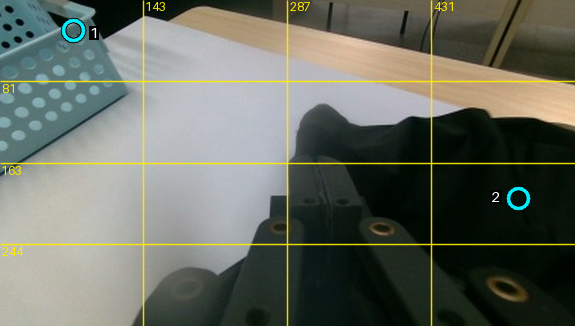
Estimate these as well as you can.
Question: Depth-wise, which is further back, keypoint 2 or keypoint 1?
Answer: keypoint 1

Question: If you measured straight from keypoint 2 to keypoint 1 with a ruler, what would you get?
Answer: 36.4 centimeters

